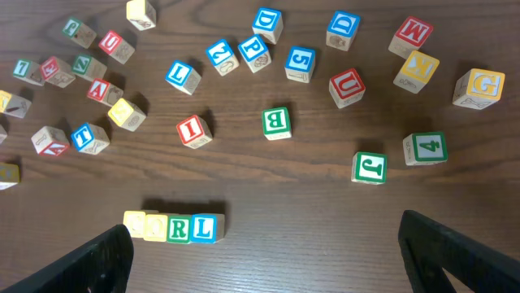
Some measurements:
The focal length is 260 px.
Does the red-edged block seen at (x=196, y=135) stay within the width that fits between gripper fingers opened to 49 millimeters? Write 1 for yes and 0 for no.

1

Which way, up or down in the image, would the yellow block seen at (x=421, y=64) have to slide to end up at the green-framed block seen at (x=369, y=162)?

down

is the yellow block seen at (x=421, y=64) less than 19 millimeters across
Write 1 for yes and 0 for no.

0

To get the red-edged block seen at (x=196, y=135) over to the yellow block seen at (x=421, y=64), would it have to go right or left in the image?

right

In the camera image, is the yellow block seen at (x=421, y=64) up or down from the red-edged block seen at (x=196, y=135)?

up

